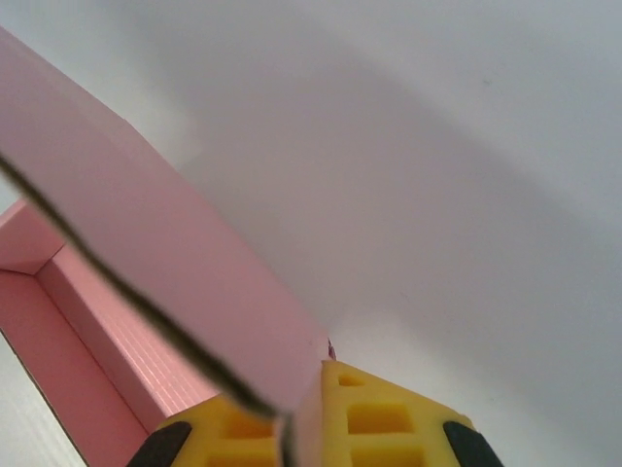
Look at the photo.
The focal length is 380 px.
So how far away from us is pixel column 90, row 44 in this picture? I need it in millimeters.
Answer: 278 millimeters
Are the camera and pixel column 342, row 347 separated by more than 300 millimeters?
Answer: No
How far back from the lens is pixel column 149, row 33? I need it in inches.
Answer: 11.0 inches
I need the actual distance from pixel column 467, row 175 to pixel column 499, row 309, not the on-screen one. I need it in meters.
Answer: 0.083 meters
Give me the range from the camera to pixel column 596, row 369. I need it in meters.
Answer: 0.200 meters
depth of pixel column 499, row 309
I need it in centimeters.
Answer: 21.1 centimeters
